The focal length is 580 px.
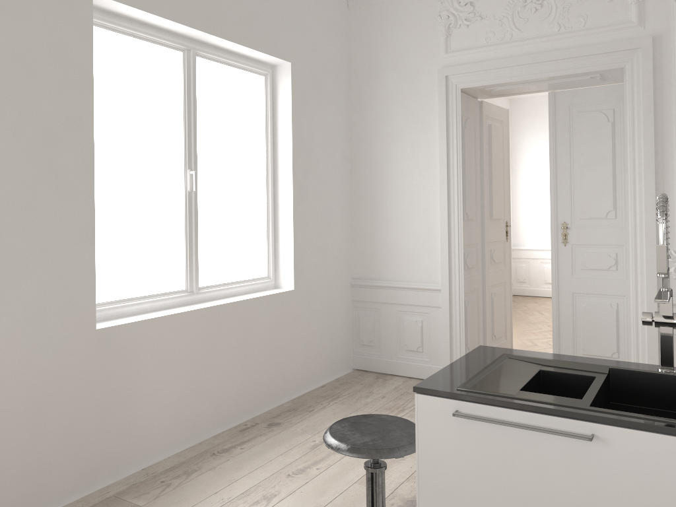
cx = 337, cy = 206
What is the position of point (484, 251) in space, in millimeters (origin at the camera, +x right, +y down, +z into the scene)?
(1320, 405, 5243)

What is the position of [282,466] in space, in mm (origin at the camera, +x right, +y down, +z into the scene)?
(-313, 1455, 3271)

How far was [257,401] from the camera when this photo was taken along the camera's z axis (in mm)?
4143

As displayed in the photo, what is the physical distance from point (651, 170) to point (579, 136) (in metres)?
0.90

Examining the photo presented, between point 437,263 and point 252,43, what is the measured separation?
7.50 feet

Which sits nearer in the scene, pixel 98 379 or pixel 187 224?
pixel 98 379

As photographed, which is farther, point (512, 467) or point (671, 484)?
point (512, 467)

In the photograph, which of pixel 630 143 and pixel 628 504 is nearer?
pixel 628 504

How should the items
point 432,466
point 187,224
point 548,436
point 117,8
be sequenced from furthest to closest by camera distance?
point 187,224 > point 117,8 > point 432,466 > point 548,436

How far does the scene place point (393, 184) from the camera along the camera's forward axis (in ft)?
16.7

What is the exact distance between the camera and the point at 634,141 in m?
4.07

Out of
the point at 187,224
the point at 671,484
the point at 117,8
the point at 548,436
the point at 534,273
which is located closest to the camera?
the point at 671,484

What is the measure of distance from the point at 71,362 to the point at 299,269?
1982 mm

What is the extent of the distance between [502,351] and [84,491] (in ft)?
7.42

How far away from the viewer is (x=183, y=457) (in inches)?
134

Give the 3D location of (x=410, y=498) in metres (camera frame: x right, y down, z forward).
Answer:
(0.36, 1.44, 2.88)

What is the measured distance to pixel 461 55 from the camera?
474 cm

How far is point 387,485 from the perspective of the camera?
3.02 metres

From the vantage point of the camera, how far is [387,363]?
5.08m

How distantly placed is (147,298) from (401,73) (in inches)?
111

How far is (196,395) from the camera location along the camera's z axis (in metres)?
3.65

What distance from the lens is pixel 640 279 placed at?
4.04 metres

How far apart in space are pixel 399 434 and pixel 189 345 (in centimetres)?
182
